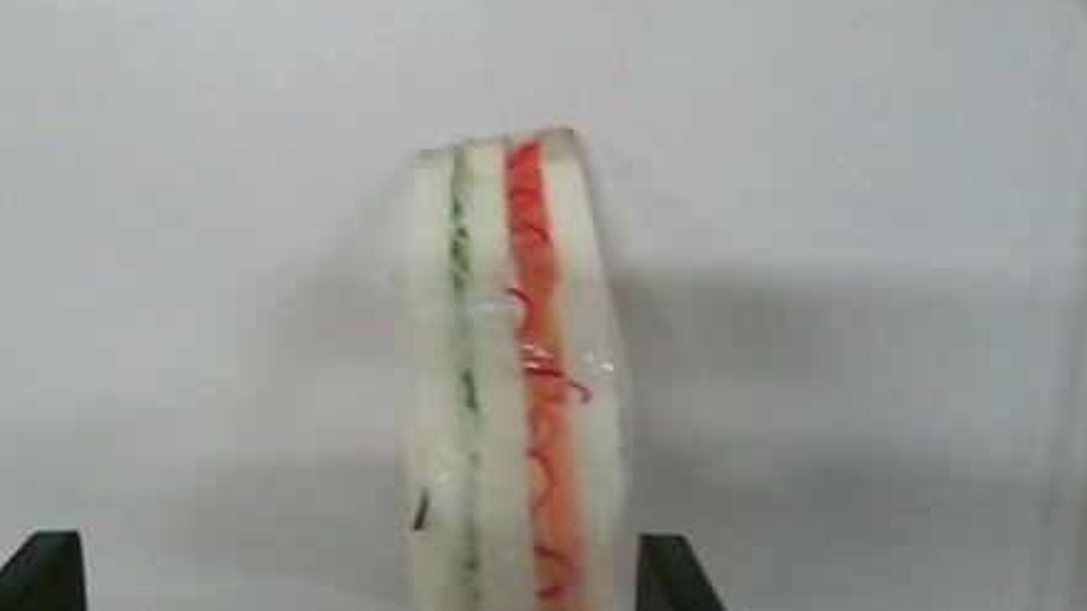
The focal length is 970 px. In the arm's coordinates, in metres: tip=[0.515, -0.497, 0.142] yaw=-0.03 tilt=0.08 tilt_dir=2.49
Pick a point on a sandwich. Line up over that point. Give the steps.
Sandwich: at (517, 425)
Going straight down, the gripper lands at: (403, 434)
Offset right in the image ≈ 0.026 m
Offset up in the image ≈ 0.004 m
Image right, in the arm's axes = (cos(yaw), sin(yaw)) = (cos(-0.03), sin(-0.03)) = (1.000, -0.030)
Image up, in the arm's axes = (-sin(yaw), cos(yaw)) = (0.030, 1.000)
Move = offset right × image right + offset up × image up = 0.026 × (1.000, -0.030) + 0.004 × (0.030, 1.000) = (0.026, 0.003) m
New position = tip + move = (0.515, -0.497) + (0.026, 0.003) = (0.541, -0.494) m
Length of the move = √(0.026² + 0.003²) = 0.026 m
Lined up already (within 0.02 m)? 0.026 ≥ 0.02, so no
